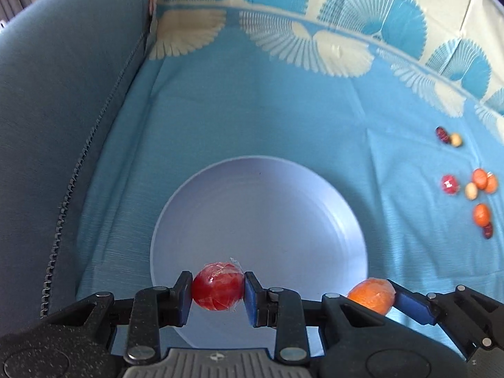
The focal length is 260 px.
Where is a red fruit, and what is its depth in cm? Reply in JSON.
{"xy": [218, 286], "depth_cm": 13.2}
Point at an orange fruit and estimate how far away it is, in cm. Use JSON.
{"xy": [375, 294], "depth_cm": 14.8}
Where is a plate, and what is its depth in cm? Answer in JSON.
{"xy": [270, 214], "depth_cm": 24.4}
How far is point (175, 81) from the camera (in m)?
0.319
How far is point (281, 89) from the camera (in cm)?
32.4
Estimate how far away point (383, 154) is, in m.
0.291
